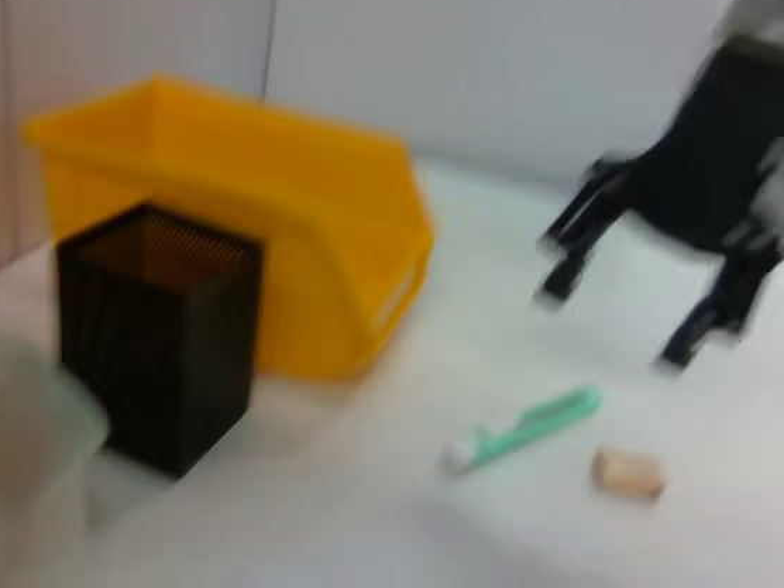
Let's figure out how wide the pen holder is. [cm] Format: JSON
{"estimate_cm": 9.6}
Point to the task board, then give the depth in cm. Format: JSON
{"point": null, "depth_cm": null}
